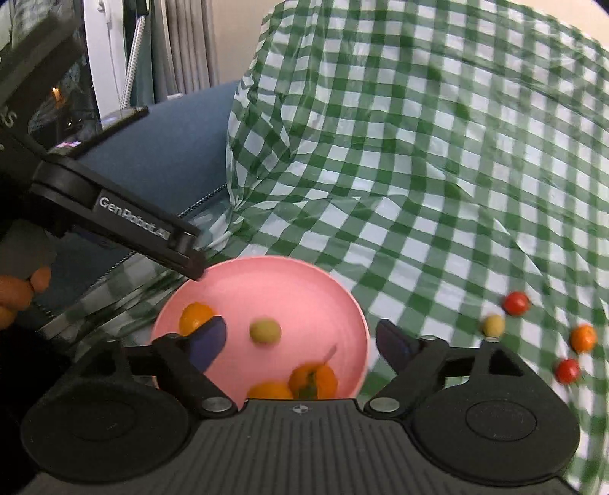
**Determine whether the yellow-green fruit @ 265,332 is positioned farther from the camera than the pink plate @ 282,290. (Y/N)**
N.

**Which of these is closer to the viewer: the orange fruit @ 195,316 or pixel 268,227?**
The nearer one is the orange fruit @ 195,316.

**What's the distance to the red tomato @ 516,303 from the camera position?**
Close to 261 mm.

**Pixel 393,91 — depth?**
Approximately 438 mm.

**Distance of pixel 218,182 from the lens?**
Somewhere near 397 mm.

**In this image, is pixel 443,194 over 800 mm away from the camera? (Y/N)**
N.

